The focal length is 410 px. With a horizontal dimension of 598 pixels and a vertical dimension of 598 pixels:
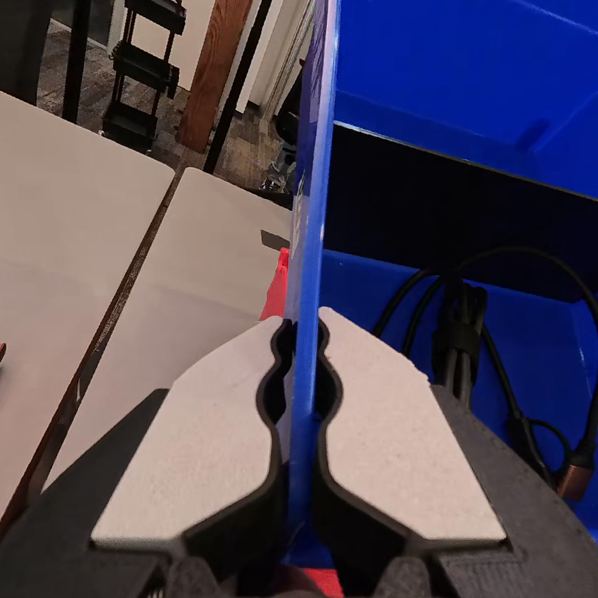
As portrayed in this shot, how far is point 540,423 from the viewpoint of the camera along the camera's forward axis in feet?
0.666

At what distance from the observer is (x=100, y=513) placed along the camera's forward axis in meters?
0.063

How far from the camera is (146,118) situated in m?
2.490

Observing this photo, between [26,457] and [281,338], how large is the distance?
0.250 m

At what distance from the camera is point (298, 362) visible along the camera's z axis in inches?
4.19

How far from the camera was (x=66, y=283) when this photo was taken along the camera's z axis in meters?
0.405

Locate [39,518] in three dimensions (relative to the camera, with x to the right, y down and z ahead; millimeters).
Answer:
(-42, 36, 62)

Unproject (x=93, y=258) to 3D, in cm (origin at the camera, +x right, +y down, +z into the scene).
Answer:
(-22.1, -3.8, 45.2)

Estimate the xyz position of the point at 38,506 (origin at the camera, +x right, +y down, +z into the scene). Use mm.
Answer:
(-43, 35, 64)

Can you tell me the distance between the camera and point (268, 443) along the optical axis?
0.250 ft

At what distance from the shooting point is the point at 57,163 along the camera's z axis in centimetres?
57.1

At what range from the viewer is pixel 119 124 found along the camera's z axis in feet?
7.542

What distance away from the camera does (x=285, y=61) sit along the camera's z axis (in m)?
4.125
